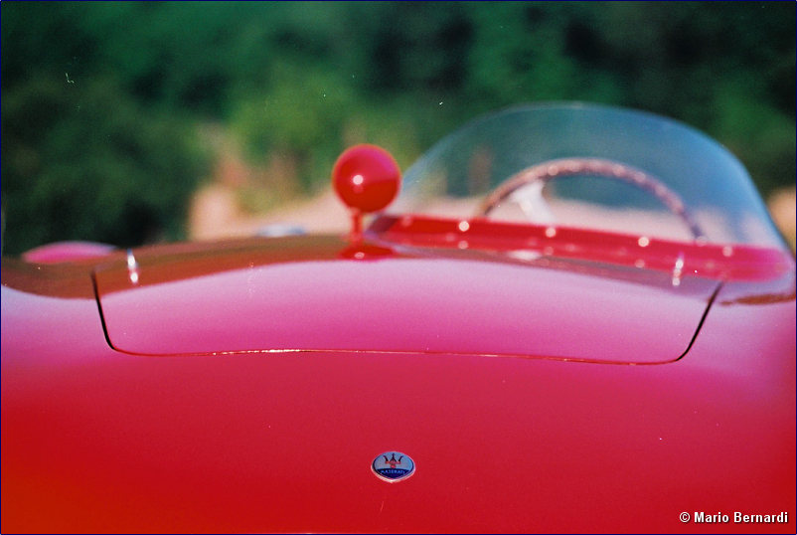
Which of these two is further from the camera: the car hood, the clear windscreen?
clear windscreen
